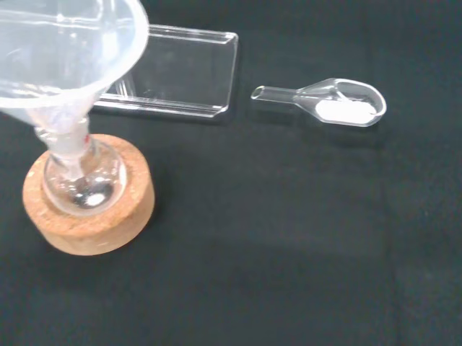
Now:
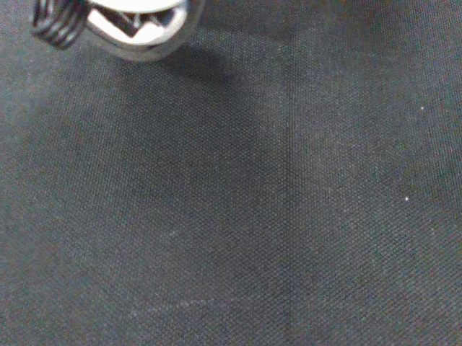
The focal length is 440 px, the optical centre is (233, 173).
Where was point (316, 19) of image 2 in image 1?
[391, 141]
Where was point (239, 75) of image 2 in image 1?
[363, 162]
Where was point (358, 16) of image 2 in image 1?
[408, 140]
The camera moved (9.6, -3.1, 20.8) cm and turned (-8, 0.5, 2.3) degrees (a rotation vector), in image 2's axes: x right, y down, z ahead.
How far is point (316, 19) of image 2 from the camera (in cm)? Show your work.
In image 1: (391, 141)
Lens distortion: small
Corrected for the turn = (391, 141) rotated by (8, -0.5, -2.3) degrees = (387, 72)
Disparity in x = 387 − 316 = 71 px
Pixels from centre = 387 − 233 = 154 px
Depth = (focal length × move right − pixels from centre × move ahead) ÷ disparity = (440 × 9.6 − 154 × 20.8) ÷ 71 = (4224 − 3203.2) ÷ 71 = 1020.8 ÷ 71 = 14.4 cm
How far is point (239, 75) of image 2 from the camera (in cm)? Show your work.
In image 1: (363, 162)
Lens distortion: small
Corrected for the turn = (363, 162) rotated by (8, -0.5, -2.3) degrees = (359, 95)
Disparity in x = 359 − 239 = 120 px
Pixels from centre = 359 − 233 = 126 px
Depth = (focal length × move right − pixels from centre × move ahead) ÷ disparity = (440 × 9.6 − 126 × 20.8) ÷ 120 = (4224 − 2620.8) ÷ 120 = 1603.2 ÷ 120 = 13.4 cm
